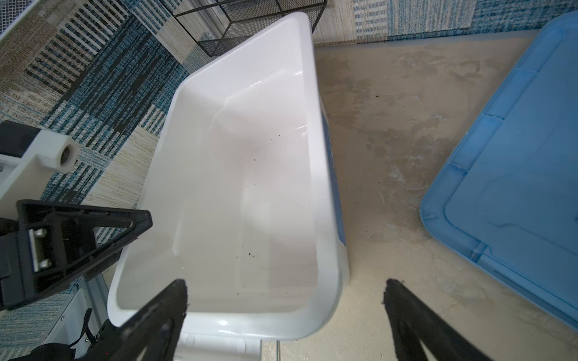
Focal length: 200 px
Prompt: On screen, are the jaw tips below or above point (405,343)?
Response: above

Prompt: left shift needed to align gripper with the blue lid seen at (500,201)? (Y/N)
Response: N

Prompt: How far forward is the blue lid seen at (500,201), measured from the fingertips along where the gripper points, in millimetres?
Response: approx. 125 mm

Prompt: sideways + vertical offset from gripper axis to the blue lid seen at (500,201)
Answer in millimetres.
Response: right 239 mm, down 35 mm

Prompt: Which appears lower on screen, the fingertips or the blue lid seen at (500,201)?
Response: the fingertips

